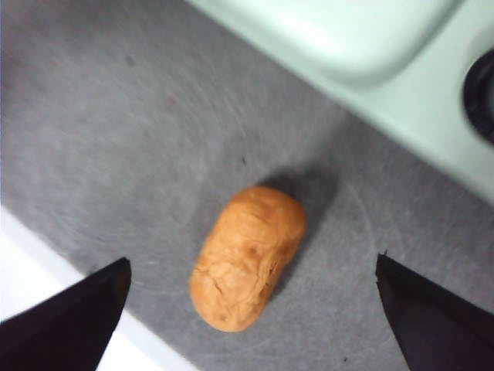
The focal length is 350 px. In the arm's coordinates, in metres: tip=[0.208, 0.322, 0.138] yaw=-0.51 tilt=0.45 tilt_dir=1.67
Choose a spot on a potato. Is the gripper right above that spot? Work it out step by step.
Potato: at (247, 267)
Going straight down, the gripper lands at: (286, 239)
Gap right in the image ≈ -0.020 m
Gap up in the image ≈ -0.016 m
Image right, in the arm's axes = (cos(yaw), sin(yaw)) = (cos(-0.51), sin(-0.51)) = (0.873, -0.488)
Image up, in the arm's axes = (-sin(yaw), cos(yaw)) = (0.488, 0.873)
Move = gap right × image right + gap up × image up = -0.020 × (0.873, -0.488) + (-0.016) × (0.488, 0.873) = (-0.025, -0.004) m
New position = tip + move = (0.208, 0.322) + (-0.025, -0.004) = (0.183, 0.318) m
Distance to move = √((-0.025)² + (-0.004)²) = 0.025 m
Lined up (within 0.02 m)? 0.025 ≥ 0.02, so no
